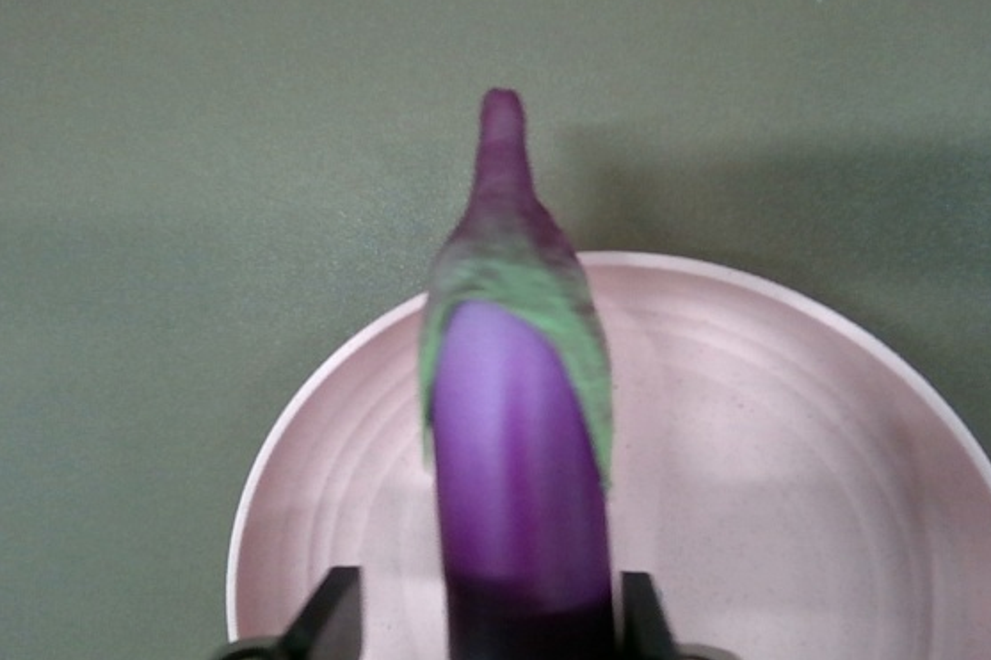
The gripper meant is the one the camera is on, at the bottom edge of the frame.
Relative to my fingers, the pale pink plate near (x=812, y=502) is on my right.
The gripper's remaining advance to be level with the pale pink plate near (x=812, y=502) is 1 centimeter.
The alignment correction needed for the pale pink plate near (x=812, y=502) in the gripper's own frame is 8 centimeters right and 3 centimeters up.
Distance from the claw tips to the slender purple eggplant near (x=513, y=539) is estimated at 5 centimeters.
